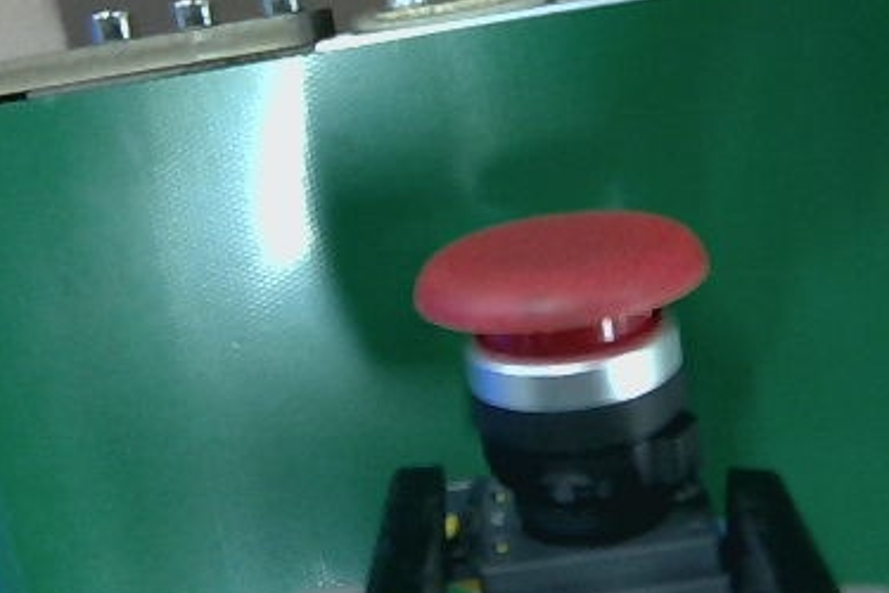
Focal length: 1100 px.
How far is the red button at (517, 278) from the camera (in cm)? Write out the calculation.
Physical span ~ 3.9 cm
Edge pixels: (416, 291), (706, 254)
Span in pixels = sqrt((706 - 416)**2 + (291 - 254)**2) = 292 px
Depth = focal length * physical span / span in pixels = 1100 * 3.9 / 292 = 14.7 cm
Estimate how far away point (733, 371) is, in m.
0.188
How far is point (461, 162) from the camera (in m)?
0.183
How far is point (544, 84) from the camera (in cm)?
18.0
